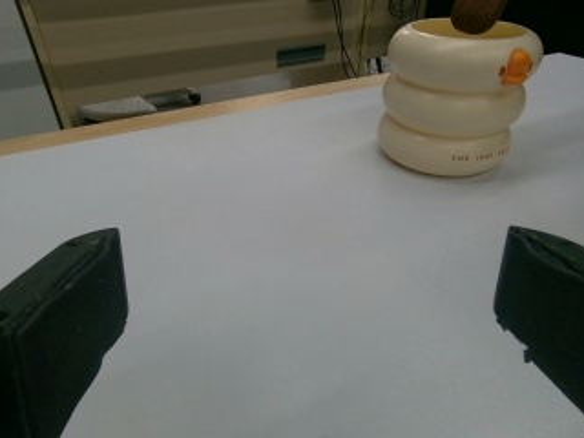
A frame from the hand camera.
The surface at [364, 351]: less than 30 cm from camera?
Yes.

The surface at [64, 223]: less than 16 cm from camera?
No.

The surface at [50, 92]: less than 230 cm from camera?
Yes.

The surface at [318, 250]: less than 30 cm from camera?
Yes.

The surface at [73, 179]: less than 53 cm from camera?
Yes.

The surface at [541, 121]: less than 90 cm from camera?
Yes.

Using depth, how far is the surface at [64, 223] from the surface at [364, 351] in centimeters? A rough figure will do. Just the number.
21

